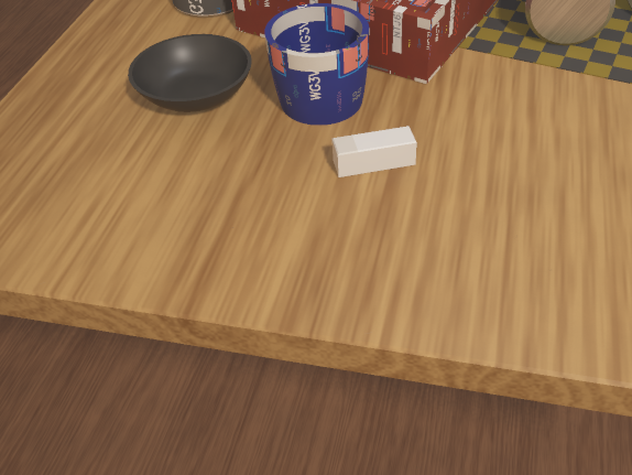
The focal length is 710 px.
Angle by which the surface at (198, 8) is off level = 90 degrees
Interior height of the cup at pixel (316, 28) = 0.051 m
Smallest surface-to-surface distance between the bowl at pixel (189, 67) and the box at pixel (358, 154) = 0.088 m
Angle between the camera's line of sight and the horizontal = 45 degrees
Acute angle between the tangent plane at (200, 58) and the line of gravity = 44 degrees
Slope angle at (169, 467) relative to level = 0 degrees
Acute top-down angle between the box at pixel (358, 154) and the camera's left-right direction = 11 degrees
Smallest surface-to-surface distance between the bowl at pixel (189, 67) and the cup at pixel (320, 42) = 0.017 m
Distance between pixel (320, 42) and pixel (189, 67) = 0.106 m
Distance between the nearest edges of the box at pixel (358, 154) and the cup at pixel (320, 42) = 0.038 m
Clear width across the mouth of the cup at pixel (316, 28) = 0.062 m
